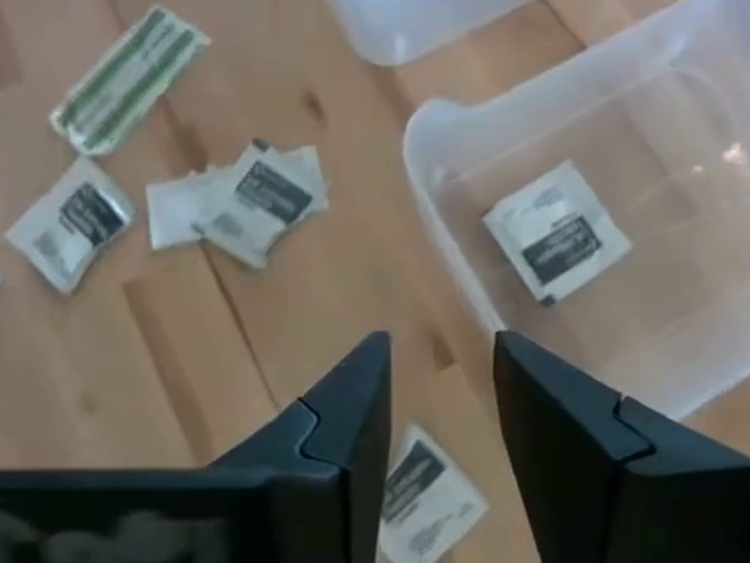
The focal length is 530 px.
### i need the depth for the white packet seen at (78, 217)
265 millimetres

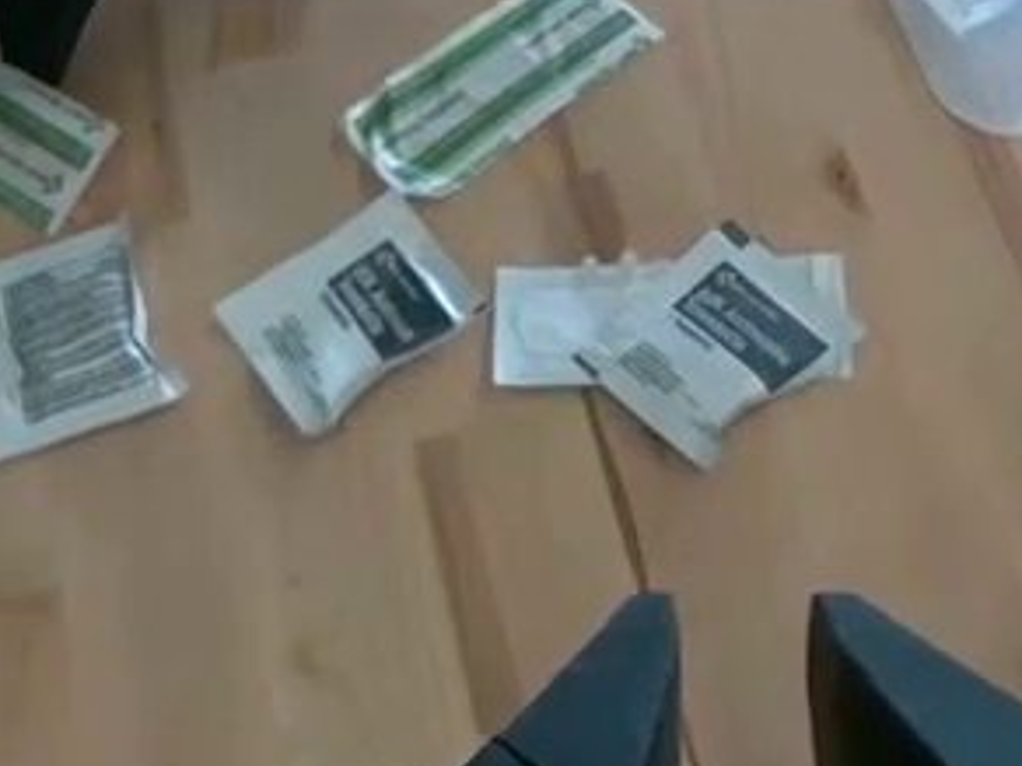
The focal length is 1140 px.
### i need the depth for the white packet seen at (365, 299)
293 millimetres

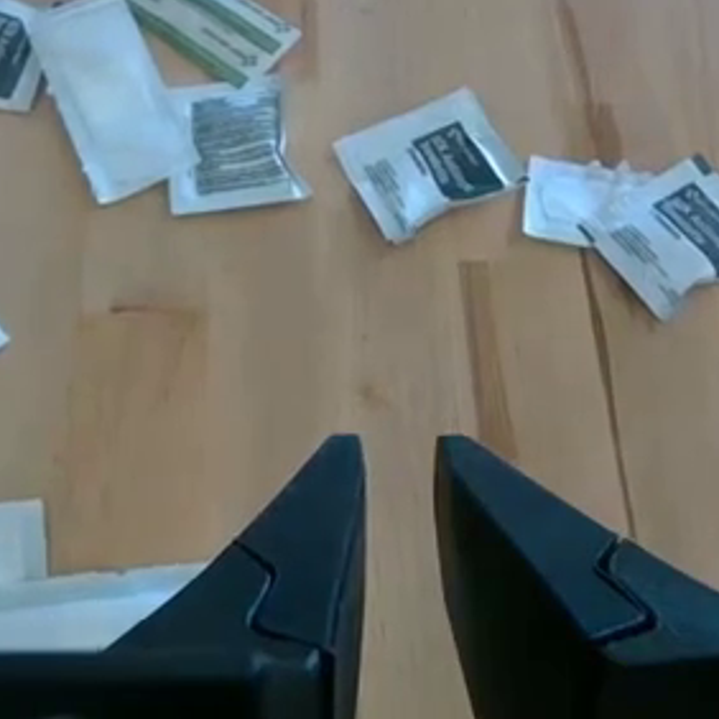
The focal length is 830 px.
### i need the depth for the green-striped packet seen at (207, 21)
328 millimetres

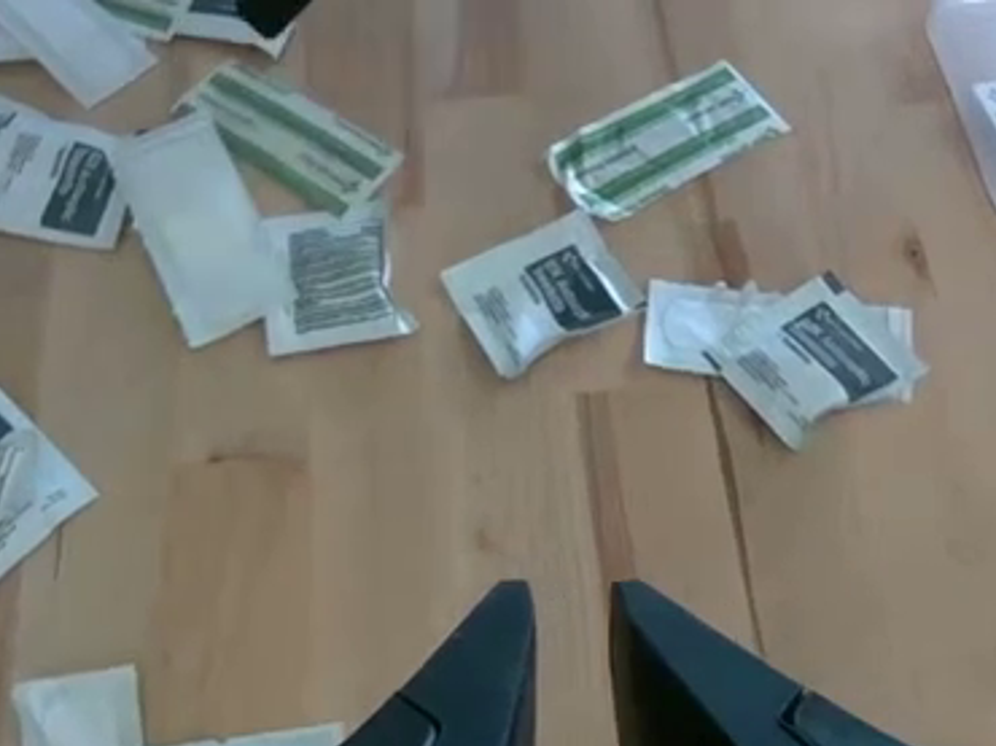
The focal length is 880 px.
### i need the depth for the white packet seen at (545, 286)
303 millimetres

